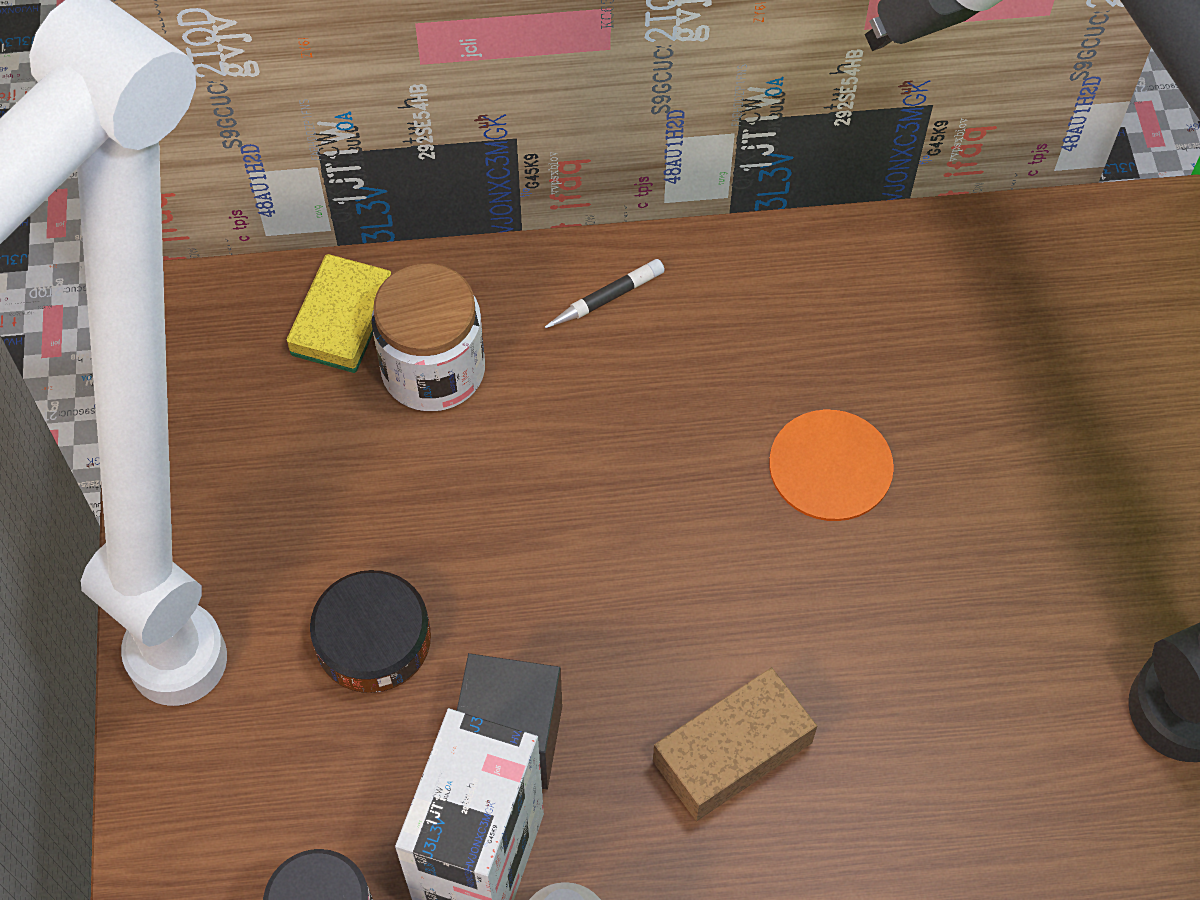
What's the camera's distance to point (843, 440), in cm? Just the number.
147
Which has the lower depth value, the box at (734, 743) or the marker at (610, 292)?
box
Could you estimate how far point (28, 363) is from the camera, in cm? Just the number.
233
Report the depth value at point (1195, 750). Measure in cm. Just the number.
132
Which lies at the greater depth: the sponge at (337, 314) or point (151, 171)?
sponge at (337, 314)
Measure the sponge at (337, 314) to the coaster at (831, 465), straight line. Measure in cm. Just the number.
41
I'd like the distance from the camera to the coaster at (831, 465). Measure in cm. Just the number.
146
